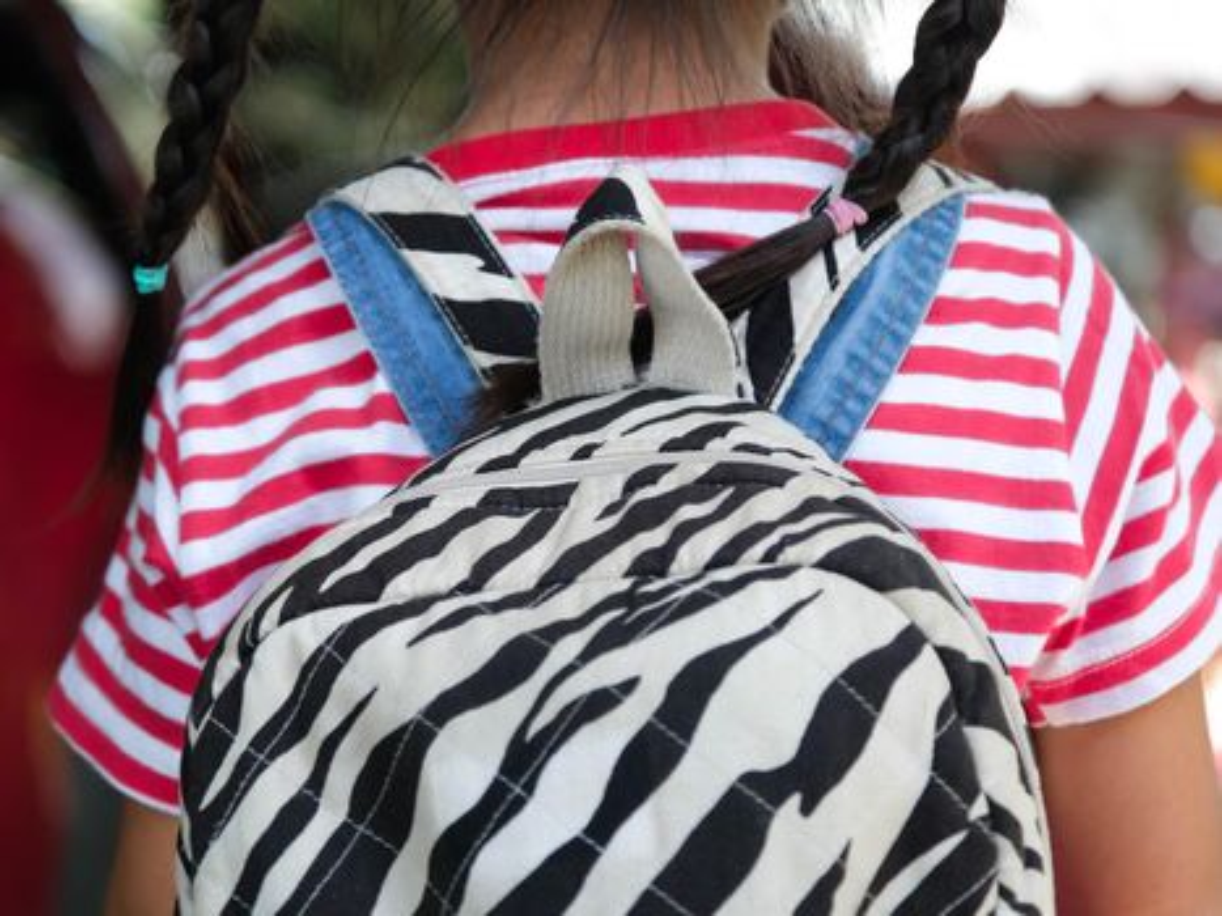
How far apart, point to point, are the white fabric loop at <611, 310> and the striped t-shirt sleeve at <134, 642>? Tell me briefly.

Straight line: 243 mm.

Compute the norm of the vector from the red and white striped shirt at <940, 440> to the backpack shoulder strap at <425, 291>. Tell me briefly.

About 164 mm.

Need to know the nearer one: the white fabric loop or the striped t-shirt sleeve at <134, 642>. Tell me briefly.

The white fabric loop.

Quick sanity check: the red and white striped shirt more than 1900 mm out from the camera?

no

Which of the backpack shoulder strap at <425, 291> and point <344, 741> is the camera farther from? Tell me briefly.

The backpack shoulder strap at <425, 291>, by depth.

